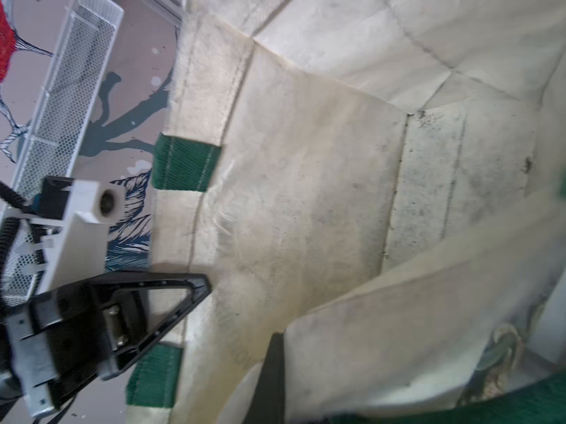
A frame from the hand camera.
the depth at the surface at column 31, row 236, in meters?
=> 0.184
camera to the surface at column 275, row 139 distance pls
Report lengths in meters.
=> 0.190
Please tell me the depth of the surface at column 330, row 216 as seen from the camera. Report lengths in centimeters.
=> 23.1
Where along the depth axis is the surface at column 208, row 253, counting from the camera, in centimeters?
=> 19.5
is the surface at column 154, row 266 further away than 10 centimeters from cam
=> Yep
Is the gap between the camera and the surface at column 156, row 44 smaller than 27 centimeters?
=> Nope
